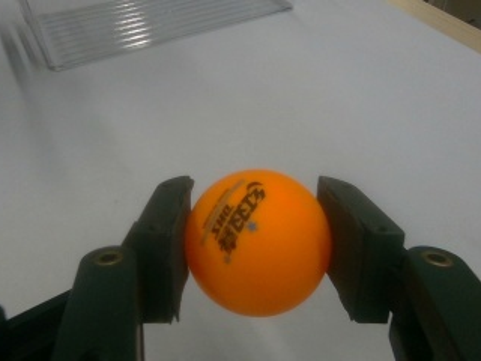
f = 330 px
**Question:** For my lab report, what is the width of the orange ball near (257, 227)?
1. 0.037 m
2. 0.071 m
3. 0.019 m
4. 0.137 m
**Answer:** 1. 0.037 m

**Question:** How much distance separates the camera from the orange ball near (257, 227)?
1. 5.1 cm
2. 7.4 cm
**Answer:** 2. 7.4 cm

